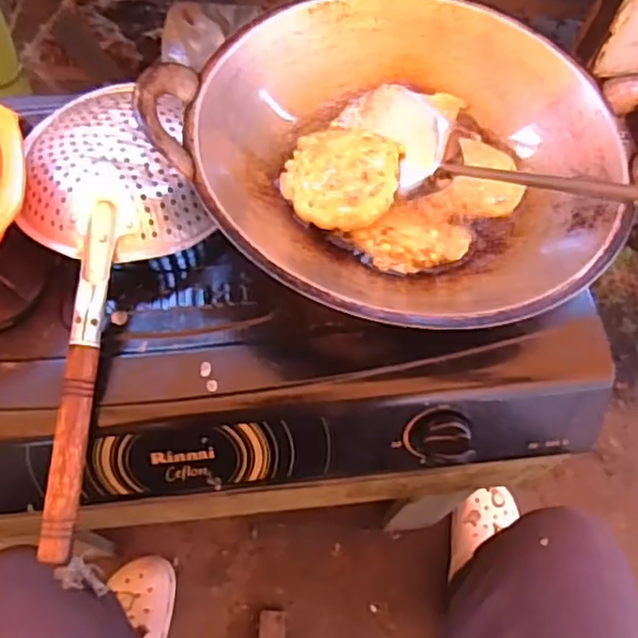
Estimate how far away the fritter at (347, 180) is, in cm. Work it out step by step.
Edges: (277, 180), (398, 180)
Physical size ≈ 9.6 cm
Size in pixels = 398 - 277 = 121 px
Focal length ≈ 660 px
Depth = focal length · physical size / size in pixels = 660 · 9.6 / 121 = 52.4 cm
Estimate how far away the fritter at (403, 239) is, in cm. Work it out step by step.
Edges: (357, 230), (453, 263)
Physical size ≈ 8.0 cm
Size in pixels = √((453 - 357)² + (263 - 230)²) = 102 px
Depth = focal length · physical size / size in pixels = 660 · 8.0 / 102 = 51.8 cm
